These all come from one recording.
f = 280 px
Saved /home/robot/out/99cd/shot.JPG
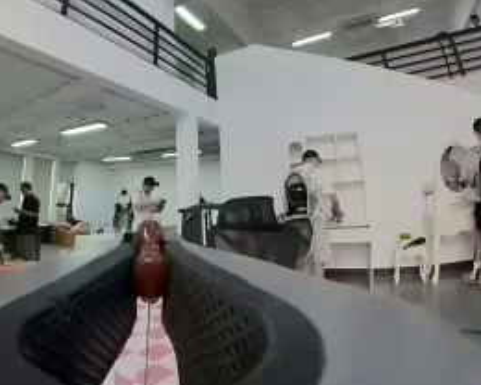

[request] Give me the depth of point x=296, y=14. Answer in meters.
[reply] Roughly 7.03 m.
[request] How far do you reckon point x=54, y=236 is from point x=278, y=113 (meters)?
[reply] Roughly 6.78 m.
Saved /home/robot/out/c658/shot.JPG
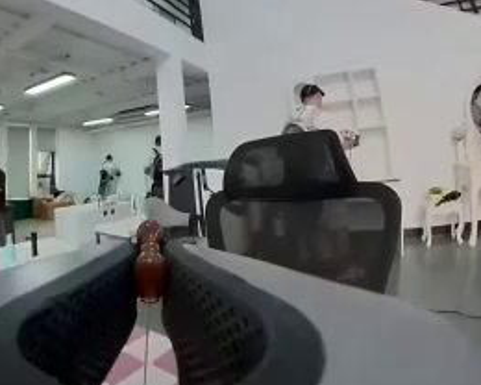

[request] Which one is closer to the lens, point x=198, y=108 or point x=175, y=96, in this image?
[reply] Point x=175, y=96.
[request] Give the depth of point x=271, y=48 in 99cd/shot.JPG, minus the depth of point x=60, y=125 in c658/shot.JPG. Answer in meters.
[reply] -1.68 m.
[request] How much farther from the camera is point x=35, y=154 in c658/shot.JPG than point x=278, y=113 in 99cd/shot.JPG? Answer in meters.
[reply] 1.38 m.
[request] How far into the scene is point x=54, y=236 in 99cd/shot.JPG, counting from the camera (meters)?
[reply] Roughly 6.92 m.
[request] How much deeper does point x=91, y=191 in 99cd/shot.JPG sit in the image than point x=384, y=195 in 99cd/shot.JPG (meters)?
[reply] Roughly 3.64 m.
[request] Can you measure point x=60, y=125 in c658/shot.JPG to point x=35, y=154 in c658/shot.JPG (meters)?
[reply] Roughly 1.01 m.
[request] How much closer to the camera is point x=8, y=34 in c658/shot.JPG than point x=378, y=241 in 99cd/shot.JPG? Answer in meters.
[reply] 1.88 m.
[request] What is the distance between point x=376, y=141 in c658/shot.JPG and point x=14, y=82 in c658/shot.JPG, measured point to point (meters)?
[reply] Roughly 5.22 m.
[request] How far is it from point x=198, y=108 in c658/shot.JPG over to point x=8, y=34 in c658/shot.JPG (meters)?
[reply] Roughly 4.55 m.
